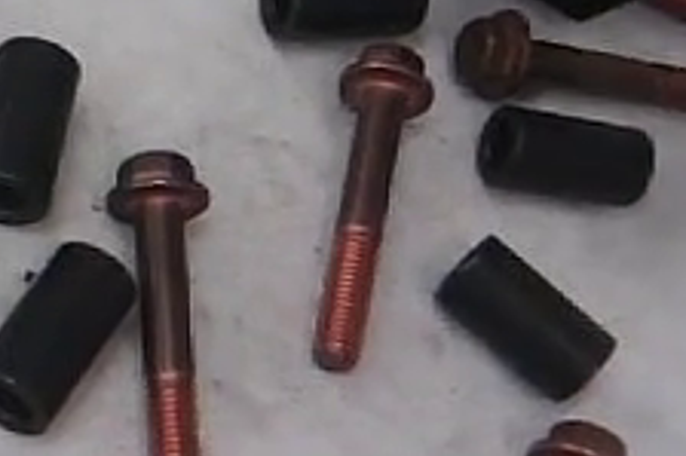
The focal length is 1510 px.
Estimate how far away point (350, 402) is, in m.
0.29
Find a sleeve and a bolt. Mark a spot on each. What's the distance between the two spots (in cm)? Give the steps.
Sleeve: at (50, 335), depth: about 26.5 cm
Bolt: at (163, 338), depth: about 27.7 cm
Offset across the image: about 2.0 cm
Depth offset = 27.7 - 26.5 = 1.2 cm
Straight-line distance = sqrt(offset across the image^2 + depth offset^2) = sqrt(2.0^2 + 1.2^2) = 2.3 cm
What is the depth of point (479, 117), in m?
0.33
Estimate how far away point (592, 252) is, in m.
0.32
